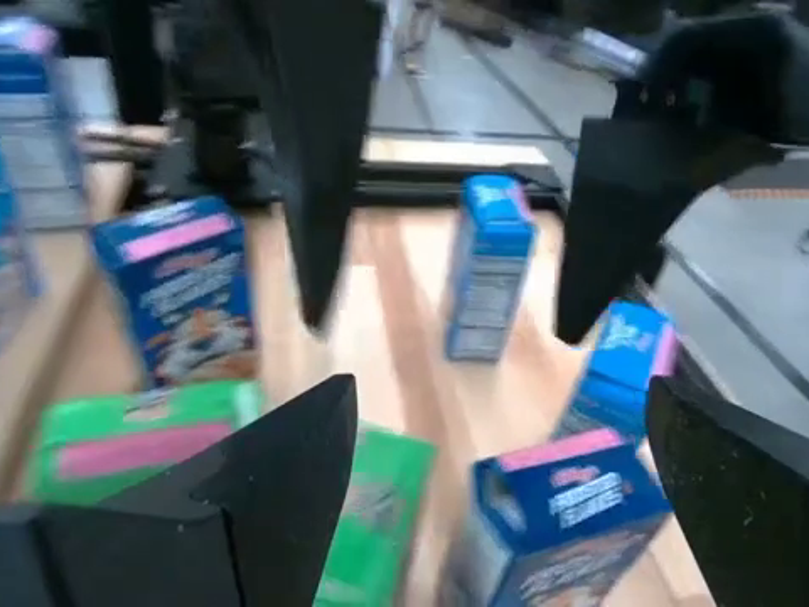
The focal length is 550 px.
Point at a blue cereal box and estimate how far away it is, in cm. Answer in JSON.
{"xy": [171, 247], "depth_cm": 28.7}
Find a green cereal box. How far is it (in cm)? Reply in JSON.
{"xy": [391, 457], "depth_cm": 20.6}
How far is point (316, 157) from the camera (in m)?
0.106
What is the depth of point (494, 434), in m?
0.378
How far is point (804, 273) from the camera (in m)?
2.484
